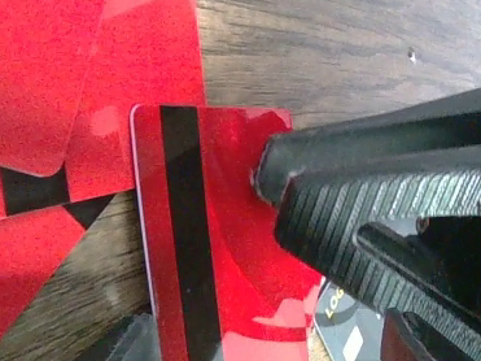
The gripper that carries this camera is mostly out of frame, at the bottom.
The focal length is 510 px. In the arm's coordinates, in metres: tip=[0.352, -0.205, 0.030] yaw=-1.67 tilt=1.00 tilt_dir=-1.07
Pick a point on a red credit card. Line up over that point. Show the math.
Red credit card: at (223, 285)
Going straight down, the gripper lands at: (195, 327)
Error right in the picture ~ 0.008 m
Error up in the picture ~ 0.007 m
Picture right, in the arm's axes = (cos(yaw), sin(yaw)) = (cos(-1.67), sin(-1.67)) = (-0.099, -0.995)
Picture up, in the arm's axes = (-sin(yaw), cos(yaw)) = (0.995, -0.099)
Move = error right * picture right + error up * picture up = 0.008 * (-0.099, -0.995) + 0.007 * (0.995, -0.099) = (0.006, -0.009) m
New position = tip + move = (0.352, -0.205) + (0.006, -0.009) = (0.358, -0.214) m
Distance to move = sqrt(0.006**2 + (-0.009)**2) = 0.011 m
Lined up before moving (within 0.02 m)? 0.011 < 0.02, so yes
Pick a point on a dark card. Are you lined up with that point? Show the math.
Dark card: at (353, 342)
Going straight down, the gripper lands at: (195, 327)
Error right in the picture ~ 0.070 m
Error up in the picture ~ -0.020 m
Picture right, in the arm's axes = (cos(yaw), sin(yaw)) = (cos(-1.67), sin(-1.67)) = (-0.099, -0.995)
Picture up, in the arm's axes = (-sin(yaw), cos(yaw)) = (0.995, -0.099)
Move = error right * picture right + error up * picture up = 0.070 * (-0.099, -0.995) + (-0.020) * (0.995, -0.099) = (-0.027, -0.068) m
New position = tip + move = (0.352, -0.205) + (-0.027, -0.068) = (0.325, -0.273) m
Distance to move = sqrt((-0.027)**2 + (-0.068)**2) = 0.073 m
Lined up (within 0.02 m)? 0.073 >= 0.02, so no
